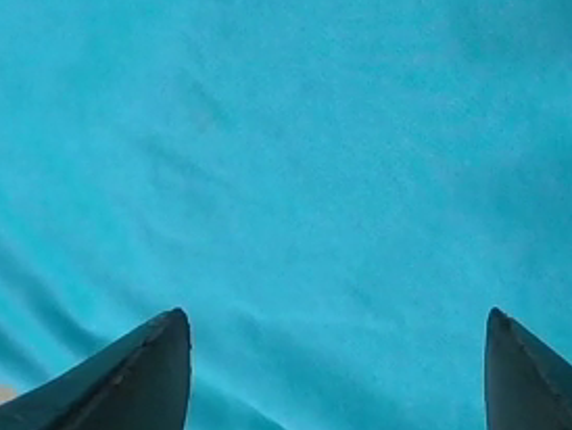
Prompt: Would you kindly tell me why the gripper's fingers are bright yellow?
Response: The gripper's fingers are actually dark, nearly black, rather than bright yellow.

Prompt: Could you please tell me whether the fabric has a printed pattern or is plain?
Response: The fabric looks plain, with no printed pattern in view.

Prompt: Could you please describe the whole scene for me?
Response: A bright blue-teal fabric fills nearly the whole view, with soft wrinkles and folds in places. Two dark gripper fingers reach in from the bottom left and bottom right corners. A small patch of a pale, tan colour shows at the left edge near the bottom.

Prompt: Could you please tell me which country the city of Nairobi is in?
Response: Kenya

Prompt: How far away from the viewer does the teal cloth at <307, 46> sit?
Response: 21.9 cm

